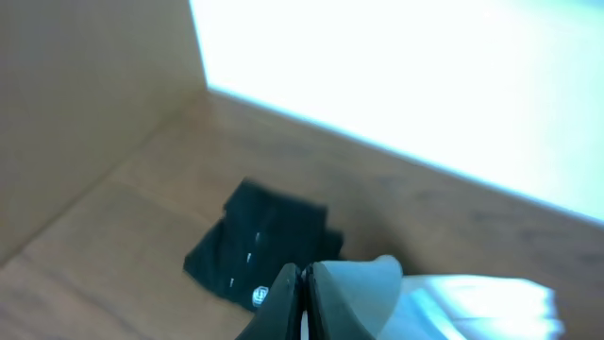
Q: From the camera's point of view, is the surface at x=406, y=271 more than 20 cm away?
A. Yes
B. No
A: A.
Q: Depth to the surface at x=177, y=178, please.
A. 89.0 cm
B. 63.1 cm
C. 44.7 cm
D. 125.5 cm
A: B.
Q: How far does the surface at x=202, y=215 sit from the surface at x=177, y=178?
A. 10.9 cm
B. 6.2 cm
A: A.
